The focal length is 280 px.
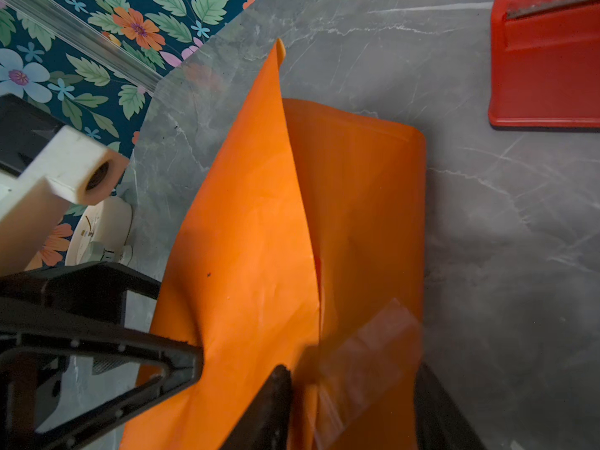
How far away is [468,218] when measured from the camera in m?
0.141

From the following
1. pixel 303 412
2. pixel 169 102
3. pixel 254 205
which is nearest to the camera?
pixel 303 412

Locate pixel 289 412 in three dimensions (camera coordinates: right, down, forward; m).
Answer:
(-0.002, 0.054, 0.089)

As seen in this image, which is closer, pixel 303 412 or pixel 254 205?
pixel 303 412

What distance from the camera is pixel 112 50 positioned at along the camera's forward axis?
67.8 cm

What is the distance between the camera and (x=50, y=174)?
153 millimetres

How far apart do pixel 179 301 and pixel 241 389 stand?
0.069m

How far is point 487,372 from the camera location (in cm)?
11.7

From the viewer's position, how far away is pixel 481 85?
0.516 feet

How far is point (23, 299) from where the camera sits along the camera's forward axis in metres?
0.159

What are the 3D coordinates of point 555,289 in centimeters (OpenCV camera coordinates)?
(11.2, 2.7, 10.8)

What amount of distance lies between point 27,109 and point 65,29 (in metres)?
0.669

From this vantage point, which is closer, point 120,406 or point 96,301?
point 120,406

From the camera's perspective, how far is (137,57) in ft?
2.279

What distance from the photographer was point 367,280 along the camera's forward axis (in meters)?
0.109

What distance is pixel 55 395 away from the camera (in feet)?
0.509

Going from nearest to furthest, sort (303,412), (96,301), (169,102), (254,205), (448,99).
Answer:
1. (303,412)
2. (254,205)
3. (448,99)
4. (96,301)
5. (169,102)

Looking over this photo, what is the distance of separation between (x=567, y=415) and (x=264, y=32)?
46.4cm

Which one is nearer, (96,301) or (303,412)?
(303,412)

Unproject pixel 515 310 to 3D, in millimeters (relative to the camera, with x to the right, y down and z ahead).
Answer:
(99, 37, 116)

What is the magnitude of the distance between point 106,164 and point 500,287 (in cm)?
21.1

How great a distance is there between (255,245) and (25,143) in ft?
0.403

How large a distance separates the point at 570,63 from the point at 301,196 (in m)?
0.114
